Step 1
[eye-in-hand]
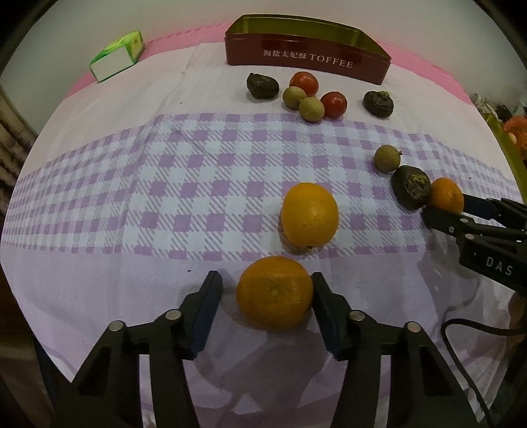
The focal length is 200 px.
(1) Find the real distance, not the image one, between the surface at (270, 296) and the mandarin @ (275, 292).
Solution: 0.3 centimetres.
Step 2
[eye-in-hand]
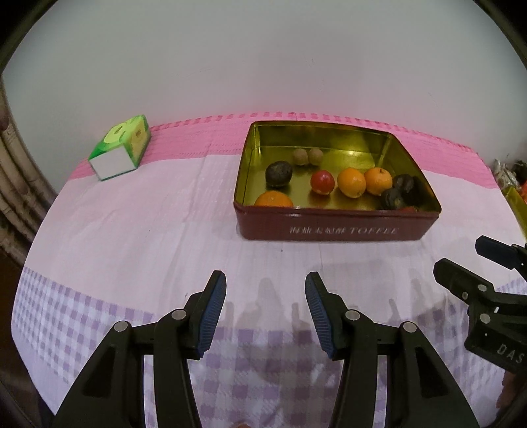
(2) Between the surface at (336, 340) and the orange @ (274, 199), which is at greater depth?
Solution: The orange @ (274, 199).
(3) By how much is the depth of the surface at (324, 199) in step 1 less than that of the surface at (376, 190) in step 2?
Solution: 11.5 centimetres.
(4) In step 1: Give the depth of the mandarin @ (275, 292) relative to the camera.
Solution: 9.2 centimetres.
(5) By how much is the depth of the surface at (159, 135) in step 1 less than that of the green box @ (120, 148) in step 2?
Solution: 11.3 centimetres.
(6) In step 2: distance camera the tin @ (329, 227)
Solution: 18.6 centimetres.
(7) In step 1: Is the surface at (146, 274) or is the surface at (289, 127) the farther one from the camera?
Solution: The surface at (289, 127).
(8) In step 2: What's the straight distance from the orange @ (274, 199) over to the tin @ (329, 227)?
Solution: 6.1 centimetres.
